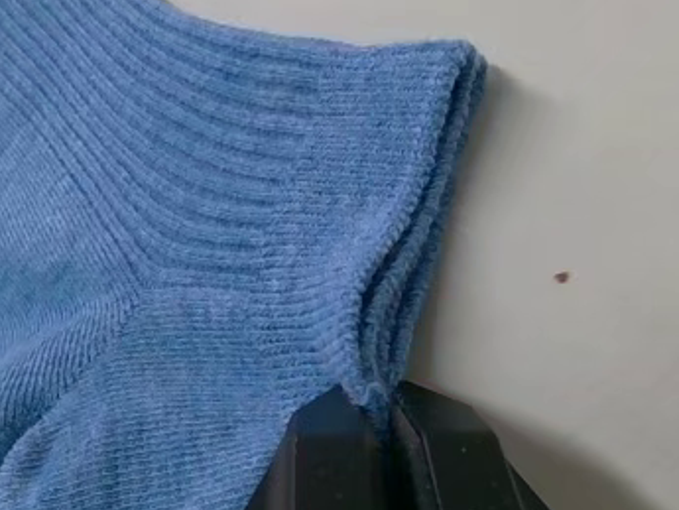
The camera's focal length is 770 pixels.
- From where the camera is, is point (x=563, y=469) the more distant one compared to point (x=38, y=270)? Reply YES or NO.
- NO.
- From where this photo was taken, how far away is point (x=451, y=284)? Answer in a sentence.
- From the viewpoint of this photo, point (x=451, y=284) is 4.0 in away.
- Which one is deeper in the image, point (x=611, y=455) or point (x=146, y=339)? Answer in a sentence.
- Of point (x=146, y=339) and point (x=611, y=455), the camera is farther from point (x=146, y=339).
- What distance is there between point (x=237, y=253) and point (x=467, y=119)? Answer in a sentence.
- The 3D distance between point (x=237, y=253) and point (x=467, y=119) comes to 1.5 in.
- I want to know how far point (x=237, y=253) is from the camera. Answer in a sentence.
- The picture puts point (x=237, y=253) at a depth of 4.4 in.
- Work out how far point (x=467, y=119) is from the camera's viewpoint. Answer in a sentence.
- The distance from the camera to point (x=467, y=119) is 4.2 in.
